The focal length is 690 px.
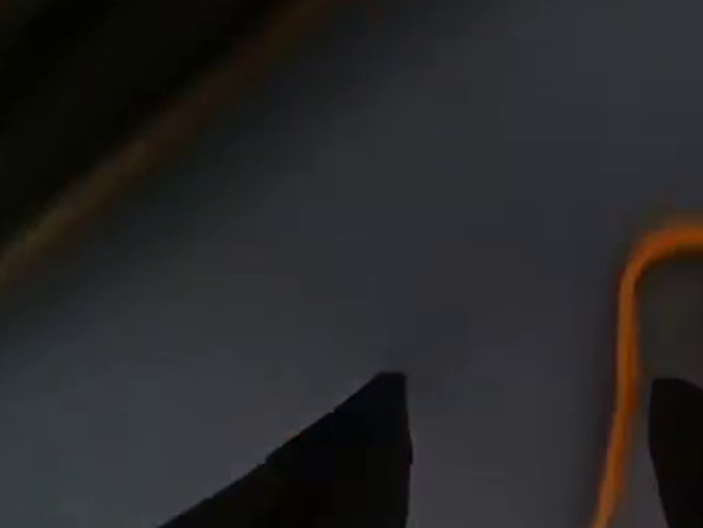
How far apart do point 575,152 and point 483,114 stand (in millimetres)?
15

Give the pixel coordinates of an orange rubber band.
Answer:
[629, 353]

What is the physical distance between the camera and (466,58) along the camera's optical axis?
97mm

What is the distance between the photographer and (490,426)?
0.116 metres

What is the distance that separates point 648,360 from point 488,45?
0.056 m

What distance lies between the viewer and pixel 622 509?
11.7 centimetres

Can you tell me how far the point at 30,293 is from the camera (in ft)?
0.410

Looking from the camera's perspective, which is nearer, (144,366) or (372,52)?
(372,52)

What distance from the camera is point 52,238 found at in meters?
0.119

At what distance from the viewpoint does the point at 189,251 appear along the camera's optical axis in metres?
0.116

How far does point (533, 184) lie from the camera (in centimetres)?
10.1

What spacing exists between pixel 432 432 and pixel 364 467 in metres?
0.047

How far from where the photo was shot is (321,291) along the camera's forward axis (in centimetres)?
11.4

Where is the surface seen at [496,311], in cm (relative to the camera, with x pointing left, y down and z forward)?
(-2.4, 0.8, 10.9)

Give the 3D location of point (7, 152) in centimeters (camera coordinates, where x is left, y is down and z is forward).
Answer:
(4.7, -1.5, 10.7)

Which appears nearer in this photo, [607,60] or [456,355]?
[607,60]

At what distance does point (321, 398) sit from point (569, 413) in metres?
0.043
